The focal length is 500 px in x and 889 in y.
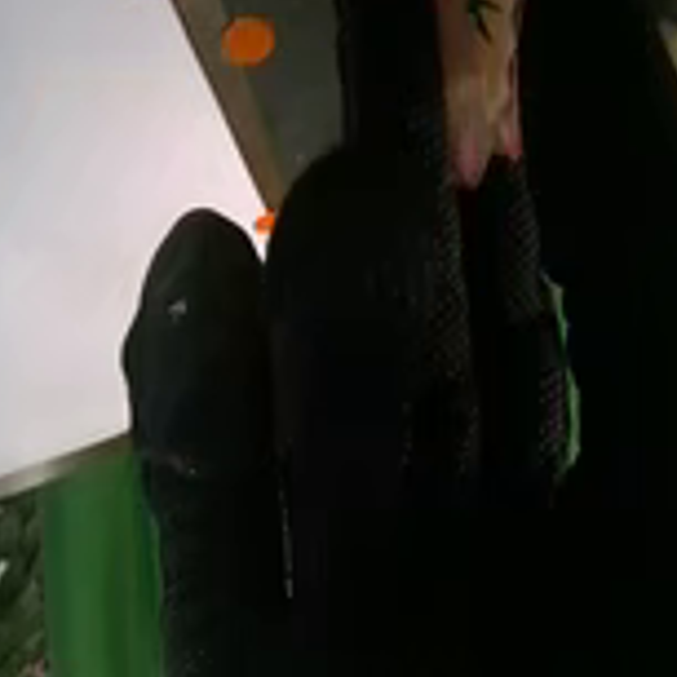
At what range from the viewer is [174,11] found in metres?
0.12

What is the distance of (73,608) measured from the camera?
133.4 cm

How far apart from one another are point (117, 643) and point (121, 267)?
1267 mm

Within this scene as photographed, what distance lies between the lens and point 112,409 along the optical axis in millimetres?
360

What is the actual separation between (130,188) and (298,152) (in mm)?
54

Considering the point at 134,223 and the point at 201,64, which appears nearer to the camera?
the point at 201,64

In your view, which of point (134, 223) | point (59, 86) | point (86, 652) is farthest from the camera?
point (86, 652)

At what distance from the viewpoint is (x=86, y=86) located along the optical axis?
0.13m

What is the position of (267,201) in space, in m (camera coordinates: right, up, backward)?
(-0.027, 0.030, -0.200)

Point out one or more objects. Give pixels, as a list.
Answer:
- pink-tipped flower (484, 50)

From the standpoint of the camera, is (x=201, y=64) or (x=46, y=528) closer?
(x=201, y=64)

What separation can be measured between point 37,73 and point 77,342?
0.14 meters

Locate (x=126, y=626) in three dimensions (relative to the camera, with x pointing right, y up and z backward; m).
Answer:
(-0.515, -0.396, -1.324)

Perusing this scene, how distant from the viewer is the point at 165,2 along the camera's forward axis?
0.12 metres

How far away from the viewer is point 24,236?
0.586 ft

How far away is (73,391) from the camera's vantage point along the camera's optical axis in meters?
0.31

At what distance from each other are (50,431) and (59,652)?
117.1 centimetres

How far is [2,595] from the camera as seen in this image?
2.71 m
